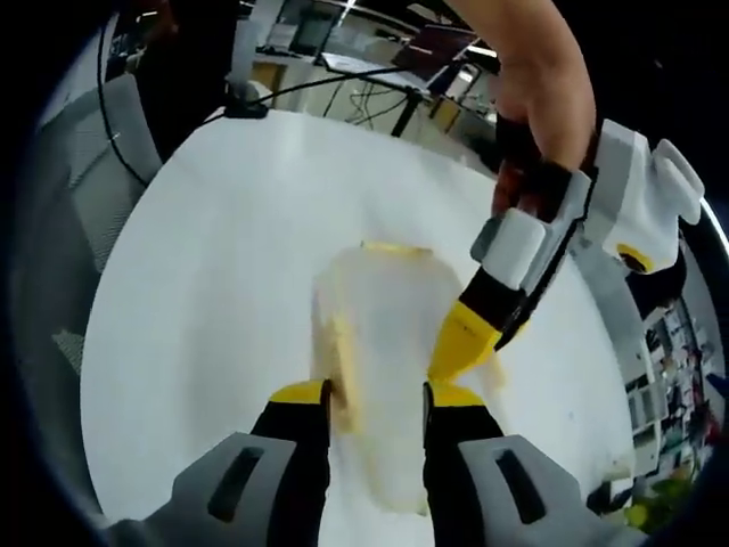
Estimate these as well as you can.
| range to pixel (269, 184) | 27.2 centimeters |
